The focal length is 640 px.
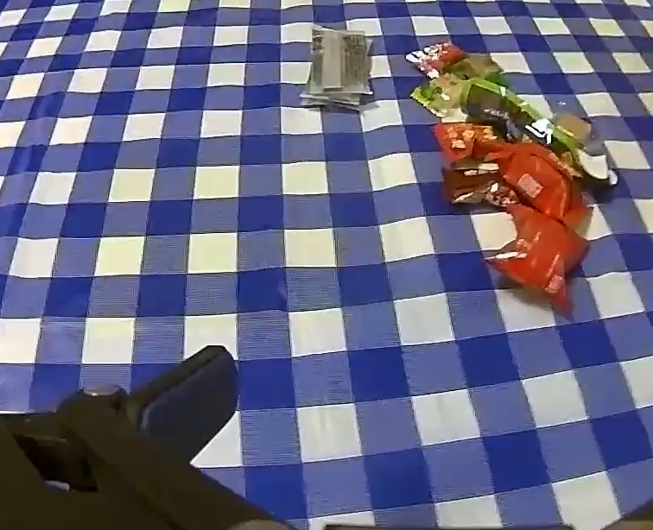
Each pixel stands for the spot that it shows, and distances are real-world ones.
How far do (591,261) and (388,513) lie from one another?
186 mm

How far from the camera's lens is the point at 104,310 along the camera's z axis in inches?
13.26

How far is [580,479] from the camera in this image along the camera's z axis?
0.272 metres

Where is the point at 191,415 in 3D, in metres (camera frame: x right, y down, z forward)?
(-0.026, 0.028, 0.116)

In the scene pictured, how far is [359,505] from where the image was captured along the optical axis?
274 mm

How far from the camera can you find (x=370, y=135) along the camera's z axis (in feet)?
1.389

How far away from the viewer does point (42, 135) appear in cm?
42.1

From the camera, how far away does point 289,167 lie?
1.328ft

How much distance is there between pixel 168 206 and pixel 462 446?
0.219 meters

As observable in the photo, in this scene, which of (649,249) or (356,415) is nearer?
(356,415)

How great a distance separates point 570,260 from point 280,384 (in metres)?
0.169

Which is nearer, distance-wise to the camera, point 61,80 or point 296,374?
point 296,374

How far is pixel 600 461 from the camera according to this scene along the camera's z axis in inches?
10.88

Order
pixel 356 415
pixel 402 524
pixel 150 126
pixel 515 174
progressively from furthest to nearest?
1. pixel 150 126
2. pixel 515 174
3. pixel 356 415
4. pixel 402 524

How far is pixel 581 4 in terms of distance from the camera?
0.530m

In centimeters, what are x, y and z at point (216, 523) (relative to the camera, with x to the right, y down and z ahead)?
(-1.3, 2.9, 6.9)

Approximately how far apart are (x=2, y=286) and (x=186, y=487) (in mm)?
318

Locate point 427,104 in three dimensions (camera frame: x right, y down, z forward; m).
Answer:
(0.069, -0.112, 0.435)

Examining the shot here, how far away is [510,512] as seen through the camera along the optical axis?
10.46 inches

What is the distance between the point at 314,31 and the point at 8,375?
0.326 m

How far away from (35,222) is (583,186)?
34.6cm

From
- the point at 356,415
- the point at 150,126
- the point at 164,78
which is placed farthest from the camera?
the point at 164,78

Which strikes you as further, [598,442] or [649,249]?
[649,249]
